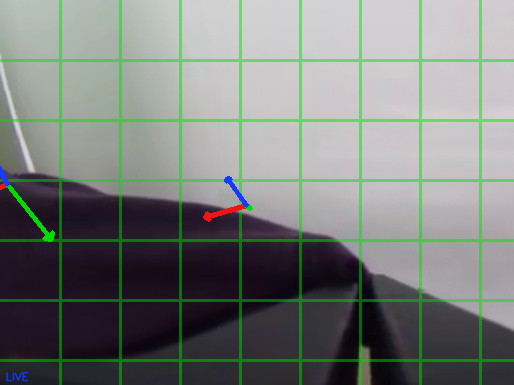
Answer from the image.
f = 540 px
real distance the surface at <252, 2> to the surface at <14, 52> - 710 mm.
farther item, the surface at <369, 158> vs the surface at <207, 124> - The surface at <207, 124>.
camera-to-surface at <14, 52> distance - 1191 mm.
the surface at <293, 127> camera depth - 861 mm.
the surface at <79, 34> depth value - 1038 mm.
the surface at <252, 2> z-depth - 799 mm.
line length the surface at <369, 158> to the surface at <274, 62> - 211 mm.
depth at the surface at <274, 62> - 825 mm.
